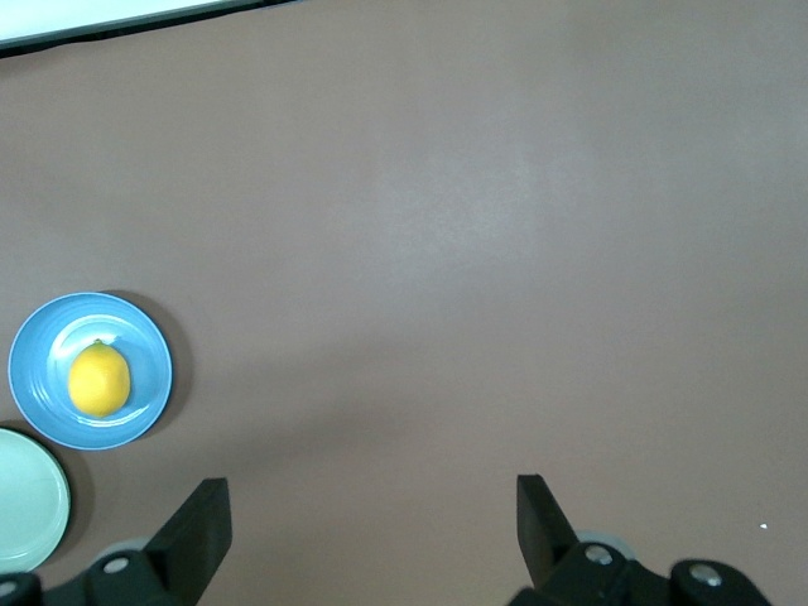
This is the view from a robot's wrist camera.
[request] How much is the width of the blue plate at 66,325, in centimetres? Digits only.
[reply] 19.6
[request] I'd like the distance from the camera to the mint-green plate at 34,493. In centimetres, please. Digits only.
[reply] 61.4
